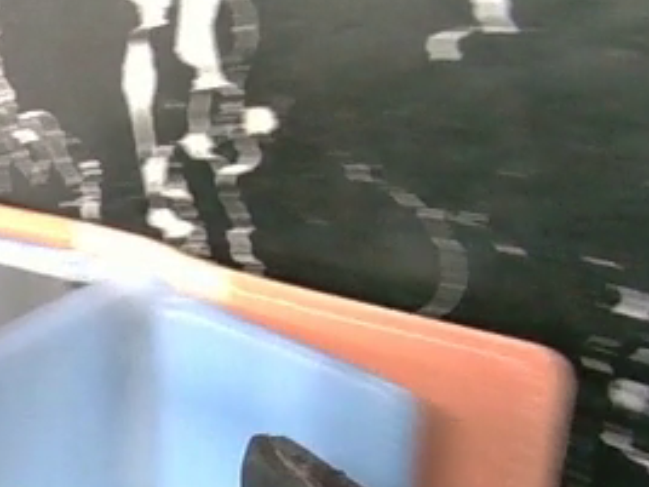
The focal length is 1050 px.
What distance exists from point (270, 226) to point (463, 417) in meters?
0.05

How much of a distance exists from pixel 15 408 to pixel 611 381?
3.61 inches

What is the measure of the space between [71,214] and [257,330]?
54 millimetres

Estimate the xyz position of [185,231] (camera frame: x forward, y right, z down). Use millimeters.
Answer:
(200, -26, -2)

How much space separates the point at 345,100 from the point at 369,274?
0.03m

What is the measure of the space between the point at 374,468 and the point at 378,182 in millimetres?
46

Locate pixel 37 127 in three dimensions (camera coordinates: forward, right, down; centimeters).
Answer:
(21.4, -5.9, -2.4)

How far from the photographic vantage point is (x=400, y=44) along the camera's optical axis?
0.564 feet

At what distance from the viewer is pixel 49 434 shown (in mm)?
179

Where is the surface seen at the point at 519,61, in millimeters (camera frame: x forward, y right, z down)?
(164, 26, -25)

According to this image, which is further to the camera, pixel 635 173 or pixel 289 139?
pixel 289 139

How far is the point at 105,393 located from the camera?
0.19 meters

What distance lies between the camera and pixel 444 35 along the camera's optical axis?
6.65 inches

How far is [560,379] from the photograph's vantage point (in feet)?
0.55

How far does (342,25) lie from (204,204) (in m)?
0.04

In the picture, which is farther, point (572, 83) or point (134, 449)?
point (134, 449)

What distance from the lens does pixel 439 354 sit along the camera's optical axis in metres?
0.17

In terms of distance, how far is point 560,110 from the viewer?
0.16m

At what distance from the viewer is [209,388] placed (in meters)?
0.19

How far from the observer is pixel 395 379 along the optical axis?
6.97 inches
